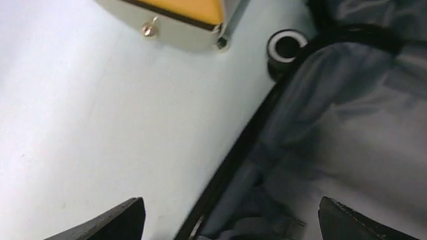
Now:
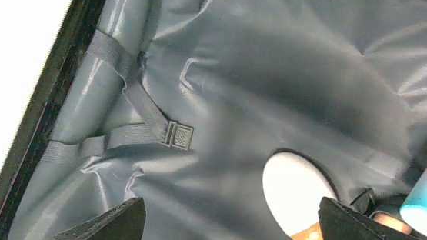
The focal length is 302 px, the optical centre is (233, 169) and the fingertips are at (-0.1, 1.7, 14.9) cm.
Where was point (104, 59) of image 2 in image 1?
[255, 165]
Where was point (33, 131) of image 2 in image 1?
[190, 229]
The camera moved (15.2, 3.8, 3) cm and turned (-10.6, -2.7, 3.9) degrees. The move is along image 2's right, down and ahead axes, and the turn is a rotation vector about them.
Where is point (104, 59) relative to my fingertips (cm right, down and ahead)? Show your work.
Match in image 1: (255, 165)
Lens distortion: small
Corrected for the turn = (255, 165) rotated by (10.6, 2.7, -3.9) degrees = (268, 106)
Shift in x = 268 − 104 = 164 px
Pixels from centre = 268 − 233 = 35 px
Depth = (focal length × move right − pixels from centre × move ahead) / shift = (302 × 15.2 − 35 × 3) / 164 = (4590.4 − 105) / 164 = 4485.4 / 164 = 27.3 cm
Right of the camera = (x − centre x) × depth / focal length = (104 − 233) × 27.3 / 302 = -11.7 cm
Down from the camera = (y − centre y) × depth / focal length = (59 − 169) × 27.3 / 302 = -9.9 cm
From the fingertips = (right, down, depth) − fingertips = (-11.7, -9.9, 27.3) − (-0.1, 1.7, 14.9) = (-11.6, -11.6, 12.4) cm
If I closed now, would that point be between the fingertips? no
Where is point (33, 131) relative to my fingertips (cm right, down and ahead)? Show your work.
Match in image 1: (190, 229)
Lens distortion: small
Corrected for the turn = (190, 229) rotated by (10.6, 2.7, -3.9) degrees = (207, 174)
Shift in x = 207 − 33 = 174 px
Pixels from centre = 207 − 233 = -26 px
Depth = (focal length × move right − pixels from centre × move ahead) / shift = (302 × 15.2 − (-26) × 3) / 174 = (4590.4 − (-78)) / 174 = 4668.4 / 174 = 26.8 cm
Right of the camera ≈ -18.0 cm
Down from the camera ≈ -3.4 cm
From the fingertips = (right, down, depth) − fingertips = (-18.0, -3.4, 26.8) − (-0.1, 1.7, 14.9) = (-17.9, -5.1, 11.9) cm
If I closed now, would that point be between the fingertips? no
